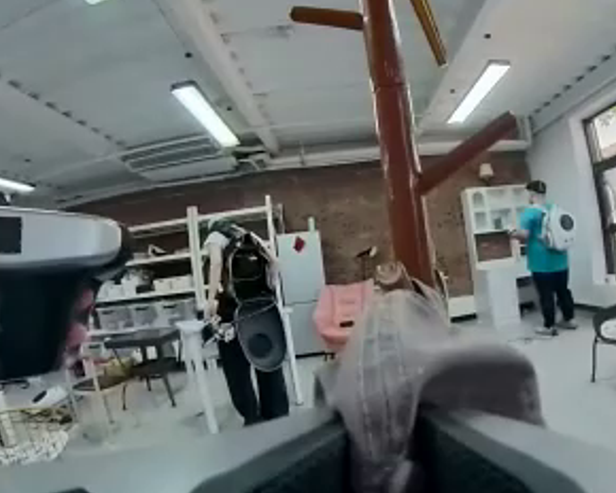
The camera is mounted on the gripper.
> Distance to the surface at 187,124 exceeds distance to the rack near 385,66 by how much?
3.55 metres.
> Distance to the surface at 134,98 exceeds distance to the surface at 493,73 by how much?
0.85 metres.
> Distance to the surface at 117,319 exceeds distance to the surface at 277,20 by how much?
2.03 metres.
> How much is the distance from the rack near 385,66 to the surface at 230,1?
2.42 metres.
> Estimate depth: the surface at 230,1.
1.99 metres.
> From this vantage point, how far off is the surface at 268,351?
2.15 metres.
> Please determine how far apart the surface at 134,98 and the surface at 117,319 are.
2.80 metres.
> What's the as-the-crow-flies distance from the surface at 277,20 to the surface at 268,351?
2.42 metres.
